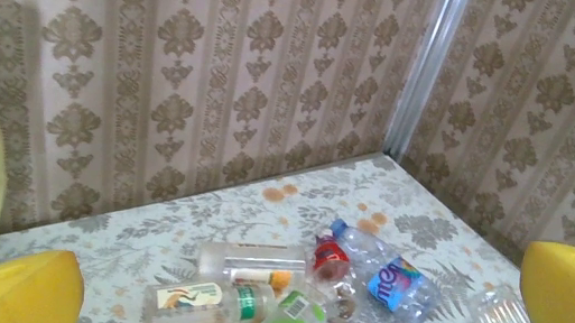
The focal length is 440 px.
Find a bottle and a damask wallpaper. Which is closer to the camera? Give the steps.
Bottle: at (396, 284), depth ≈ 62.4 cm
Damask wallpaper: at (528, 141), depth ≈ 81.6 cm
Comparison: 62.4 < 81.6
Closer: bottle
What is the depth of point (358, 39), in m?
0.829
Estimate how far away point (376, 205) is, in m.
0.852
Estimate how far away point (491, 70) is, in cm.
85.8
